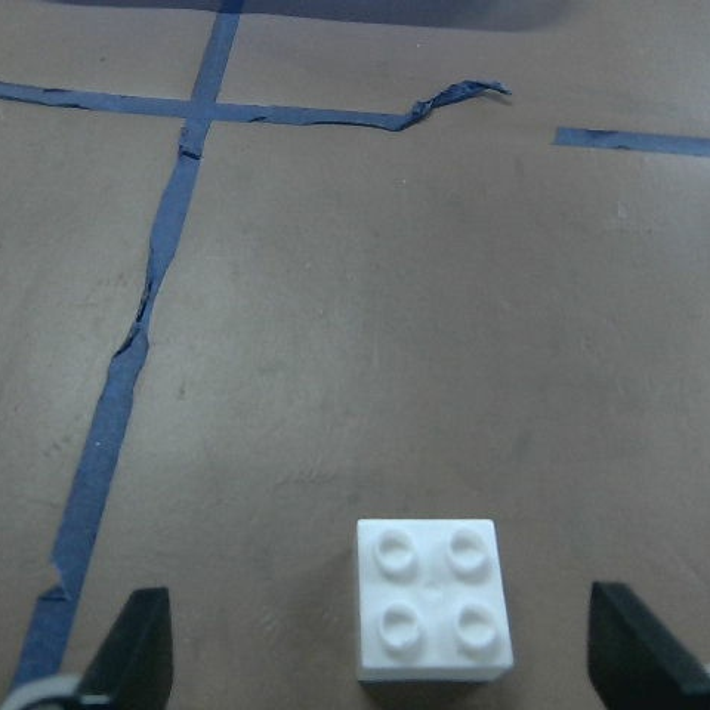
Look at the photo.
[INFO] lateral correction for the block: Right
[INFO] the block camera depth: 15cm
